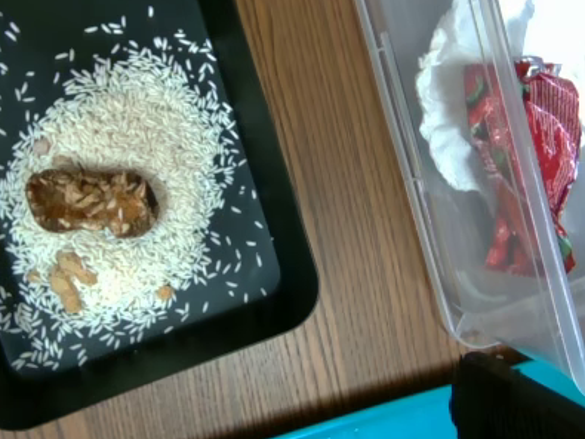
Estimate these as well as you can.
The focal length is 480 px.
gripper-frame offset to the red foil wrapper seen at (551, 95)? Right 17.9cm, then up 1.0cm, then forward 18.9cm
